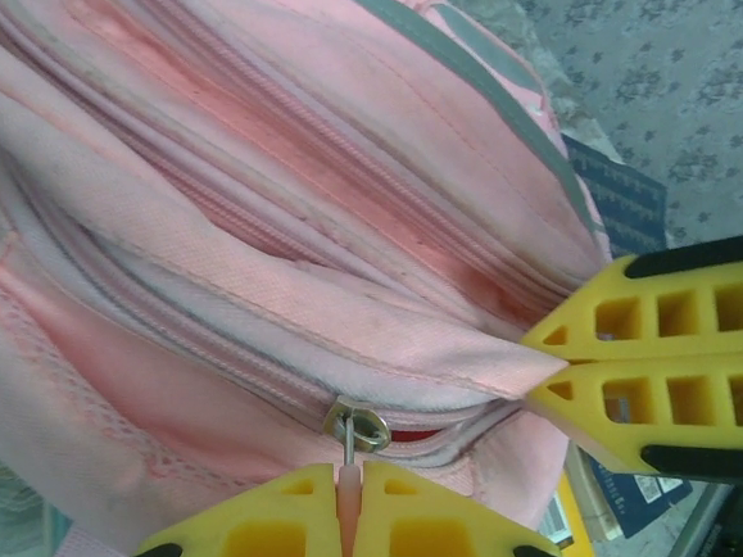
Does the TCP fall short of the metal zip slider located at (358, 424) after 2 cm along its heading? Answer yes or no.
no
